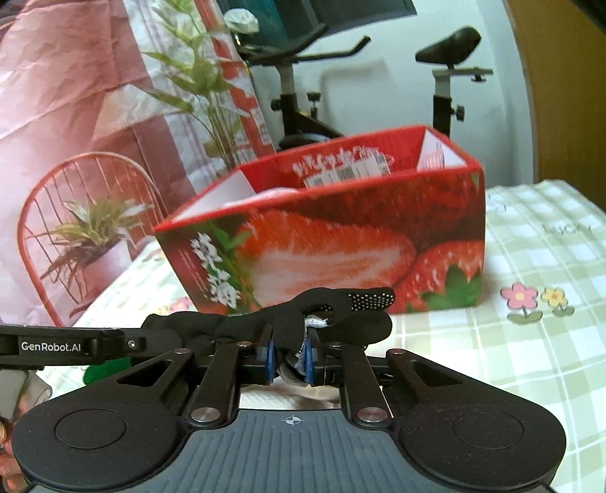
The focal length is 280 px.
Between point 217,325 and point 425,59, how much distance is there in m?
0.937

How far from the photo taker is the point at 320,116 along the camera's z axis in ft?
4.024

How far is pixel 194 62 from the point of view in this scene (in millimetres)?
699

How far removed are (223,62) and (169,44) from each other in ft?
0.717

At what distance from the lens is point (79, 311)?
542mm

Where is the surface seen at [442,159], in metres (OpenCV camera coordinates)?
(0.153, -0.107, 0.242)

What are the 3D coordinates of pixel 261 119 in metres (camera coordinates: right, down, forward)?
(-0.108, -0.545, 0.956)

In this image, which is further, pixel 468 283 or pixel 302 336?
pixel 468 283

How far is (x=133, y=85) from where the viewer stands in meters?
0.568

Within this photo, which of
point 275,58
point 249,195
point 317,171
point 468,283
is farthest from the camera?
point 275,58

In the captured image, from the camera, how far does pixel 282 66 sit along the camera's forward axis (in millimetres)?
893

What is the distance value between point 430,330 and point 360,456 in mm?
204

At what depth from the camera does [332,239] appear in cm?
21.9

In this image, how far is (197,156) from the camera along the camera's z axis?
2.569ft

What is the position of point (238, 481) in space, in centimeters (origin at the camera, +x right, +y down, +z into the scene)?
(-0.9, 3.8, 3.8)

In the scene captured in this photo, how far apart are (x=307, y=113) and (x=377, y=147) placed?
30.02 inches

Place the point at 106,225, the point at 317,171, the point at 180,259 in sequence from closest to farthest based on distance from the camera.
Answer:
1. the point at 180,259
2. the point at 317,171
3. the point at 106,225

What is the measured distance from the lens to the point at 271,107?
103.2 cm

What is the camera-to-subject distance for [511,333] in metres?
0.176

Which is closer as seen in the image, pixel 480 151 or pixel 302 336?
pixel 302 336

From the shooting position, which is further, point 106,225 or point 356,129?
point 356,129

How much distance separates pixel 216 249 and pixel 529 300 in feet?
0.994

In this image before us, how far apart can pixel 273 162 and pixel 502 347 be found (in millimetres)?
393
